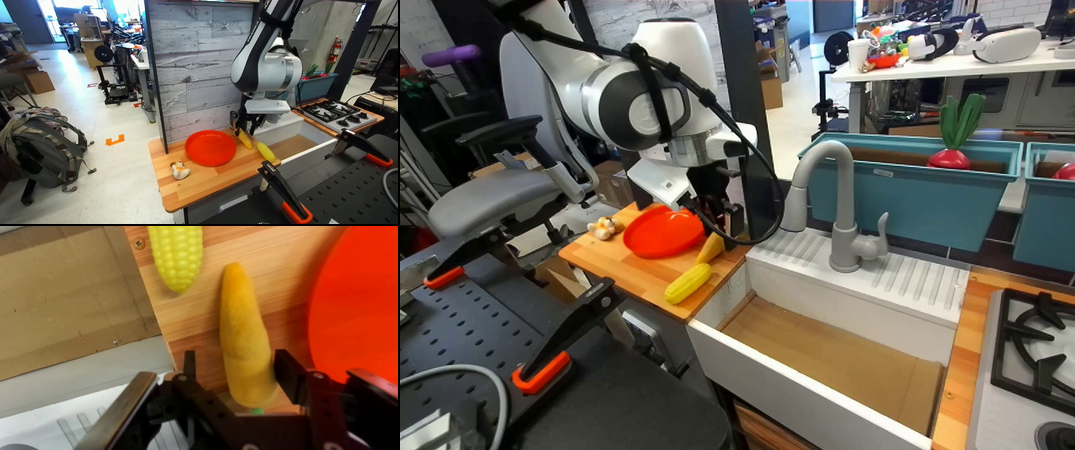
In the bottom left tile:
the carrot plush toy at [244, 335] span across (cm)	3.3
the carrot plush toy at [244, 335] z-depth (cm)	14.8
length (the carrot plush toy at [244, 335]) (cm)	10.5
